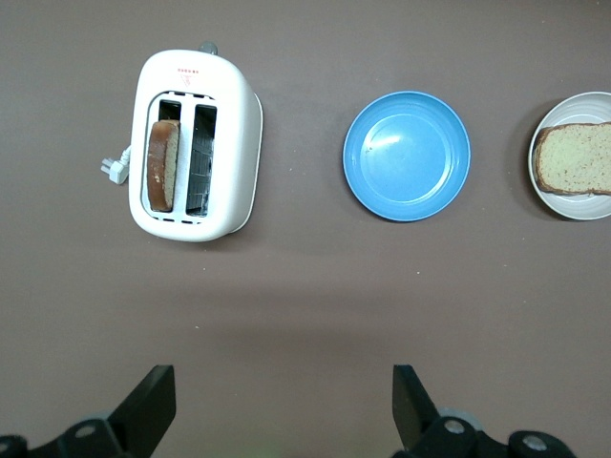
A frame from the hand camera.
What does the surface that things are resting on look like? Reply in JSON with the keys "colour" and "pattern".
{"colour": "greyish brown", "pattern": "plain"}
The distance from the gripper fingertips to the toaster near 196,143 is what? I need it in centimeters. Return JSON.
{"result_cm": 35.9}
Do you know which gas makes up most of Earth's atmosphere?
Nitrogen
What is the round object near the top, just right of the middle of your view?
A blue plate
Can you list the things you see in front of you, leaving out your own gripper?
Toaster, two plates, two slices of bread, power plug
